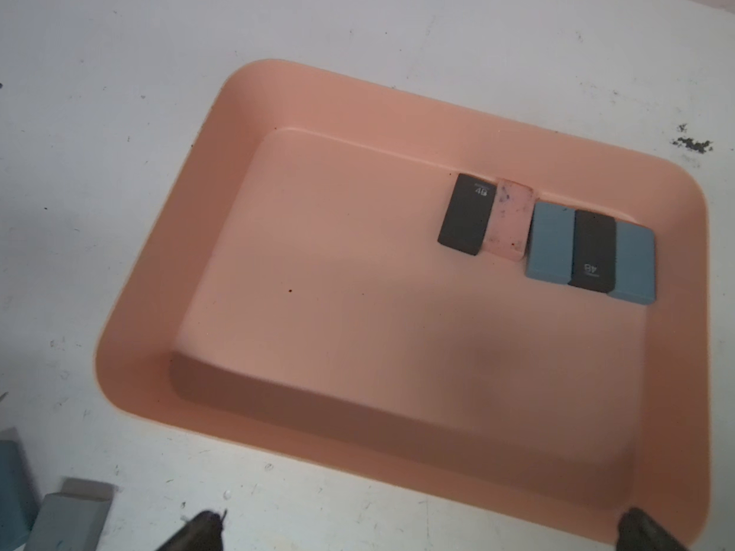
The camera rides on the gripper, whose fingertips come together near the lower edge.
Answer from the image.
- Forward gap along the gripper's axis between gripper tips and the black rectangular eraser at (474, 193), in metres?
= 0.181
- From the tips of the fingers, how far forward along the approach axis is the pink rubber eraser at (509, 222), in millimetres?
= 169
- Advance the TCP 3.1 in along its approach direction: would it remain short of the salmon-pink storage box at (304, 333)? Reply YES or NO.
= YES
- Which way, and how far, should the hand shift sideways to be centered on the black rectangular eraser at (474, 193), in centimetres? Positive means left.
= -3.0
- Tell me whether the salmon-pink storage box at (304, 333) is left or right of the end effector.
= left
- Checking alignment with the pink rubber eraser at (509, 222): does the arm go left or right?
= right
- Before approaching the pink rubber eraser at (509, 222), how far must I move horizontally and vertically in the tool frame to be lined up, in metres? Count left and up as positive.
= -0.050, 0.023
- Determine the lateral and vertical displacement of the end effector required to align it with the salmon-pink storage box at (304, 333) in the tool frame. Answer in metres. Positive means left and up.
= 0.065, -0.022
